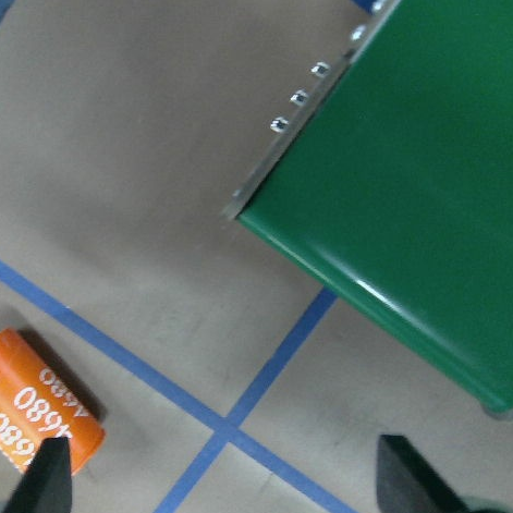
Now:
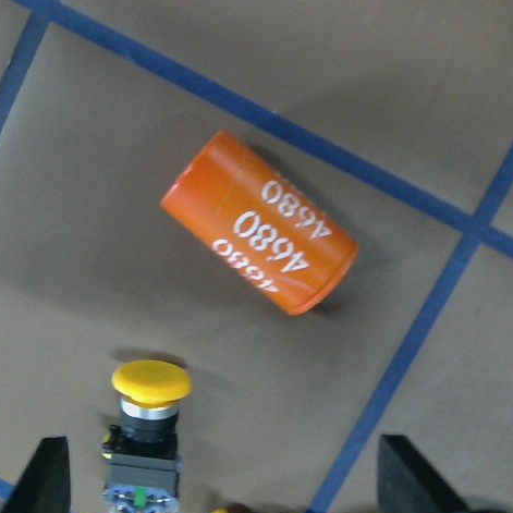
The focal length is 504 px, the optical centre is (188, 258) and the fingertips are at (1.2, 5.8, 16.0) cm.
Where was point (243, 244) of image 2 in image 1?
out of view
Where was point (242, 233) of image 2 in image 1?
out of view
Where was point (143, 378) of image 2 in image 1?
out of view
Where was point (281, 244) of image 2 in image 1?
[24, 443]
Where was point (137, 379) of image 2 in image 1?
out of view
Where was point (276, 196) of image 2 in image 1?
[27, 402]
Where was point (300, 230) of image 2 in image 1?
[42, 433]
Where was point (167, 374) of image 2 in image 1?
out of view
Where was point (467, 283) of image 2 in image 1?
[214, 473]
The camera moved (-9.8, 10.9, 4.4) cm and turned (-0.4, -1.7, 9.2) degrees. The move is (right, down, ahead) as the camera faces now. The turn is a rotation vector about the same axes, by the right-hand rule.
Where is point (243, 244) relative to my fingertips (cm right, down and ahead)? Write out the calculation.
In image 1: out of view, so can't triangulate
Estimated depth ≈ 21.3 cm
Right of the camera = (x - centre x) × depth / focal length = (243 - 188) × 21.3 / 504 = 2.3 cm
Down from the camera = (y - centre y) × depth / focal length = (244 - 258) × 21.3 / 504 = -0.6 cm
From the fingertips = (right, down, depth) - fingertips = (2.3, -0.6, 21.3) - (1.2, 5.8, 16.0) = (1.1, -6.4, 5.3) cm
Would closing now pinch that exact spot? no
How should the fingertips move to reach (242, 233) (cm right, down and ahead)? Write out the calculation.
In image 1: out of view, so can't triangulate
Estimated depth ≈ 21.1 cm
Right of the camera = (x - centre x) × depth / focal length = (242 - 188) × 21.1 / 504 = 2.3 cm
Down from the camera = (y - centre y) × depth / focal length = (233 - 258) × 21.1 / 504 = -1.0 cm
From the fingertips = (right, down, depth) - fingertips = (2.3, -1.0, 21.1) - (1.2, 5.8, 16.0) = (1.1, -6.8, 5.1) cm
Would closing now pinch that exact spot? no
